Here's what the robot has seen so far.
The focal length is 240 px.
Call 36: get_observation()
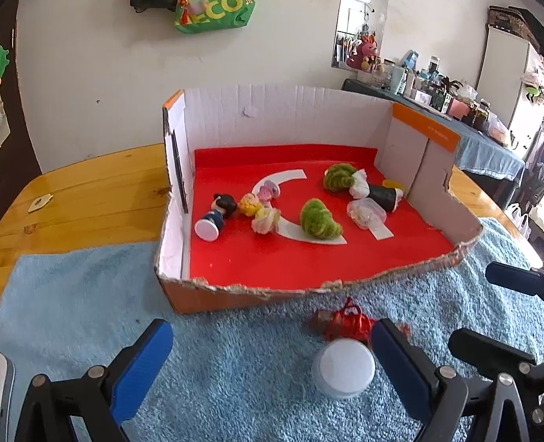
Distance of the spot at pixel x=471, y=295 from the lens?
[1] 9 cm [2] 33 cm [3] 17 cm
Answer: [3] 17 cm
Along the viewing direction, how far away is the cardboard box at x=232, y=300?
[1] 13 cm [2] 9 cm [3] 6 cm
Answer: [1] 13 cm
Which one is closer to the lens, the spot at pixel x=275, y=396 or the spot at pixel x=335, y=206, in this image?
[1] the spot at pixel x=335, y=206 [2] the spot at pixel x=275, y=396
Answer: [2] the spot at pixel x=275, y=396
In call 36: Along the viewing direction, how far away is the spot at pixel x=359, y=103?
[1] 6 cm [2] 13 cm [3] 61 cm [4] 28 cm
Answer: [4] 28 cm
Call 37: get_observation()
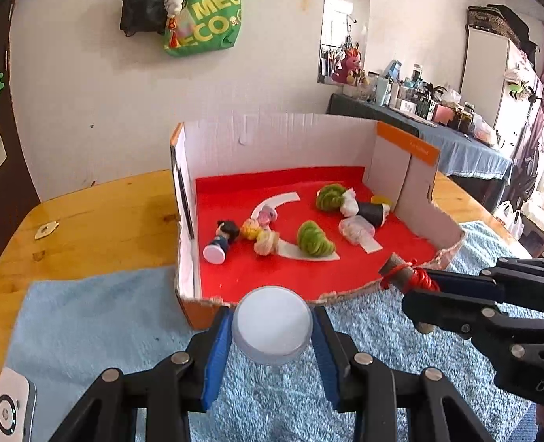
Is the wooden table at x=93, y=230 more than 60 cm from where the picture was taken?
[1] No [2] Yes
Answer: [1] No
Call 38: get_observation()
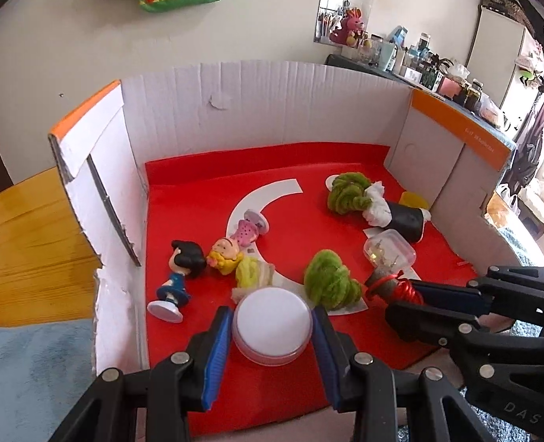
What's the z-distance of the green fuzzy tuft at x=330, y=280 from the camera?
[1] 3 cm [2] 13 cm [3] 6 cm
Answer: [2] 13 cm
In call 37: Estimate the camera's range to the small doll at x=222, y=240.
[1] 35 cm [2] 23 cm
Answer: [2] 23 cm
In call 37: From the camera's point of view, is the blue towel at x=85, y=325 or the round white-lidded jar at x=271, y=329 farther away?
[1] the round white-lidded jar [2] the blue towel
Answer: [2] the blue towel
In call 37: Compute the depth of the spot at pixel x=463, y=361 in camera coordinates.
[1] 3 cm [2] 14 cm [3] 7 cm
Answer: [2] 14 cm
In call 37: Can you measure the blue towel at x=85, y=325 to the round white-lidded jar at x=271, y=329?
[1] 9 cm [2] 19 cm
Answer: [2] 19 cm
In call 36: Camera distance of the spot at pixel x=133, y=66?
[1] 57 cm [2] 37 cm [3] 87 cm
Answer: [3] 87 cm
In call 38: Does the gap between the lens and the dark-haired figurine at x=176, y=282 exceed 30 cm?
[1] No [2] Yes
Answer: [1] No
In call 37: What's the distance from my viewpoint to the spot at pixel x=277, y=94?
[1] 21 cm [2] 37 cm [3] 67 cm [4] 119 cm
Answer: [4] 119 cm
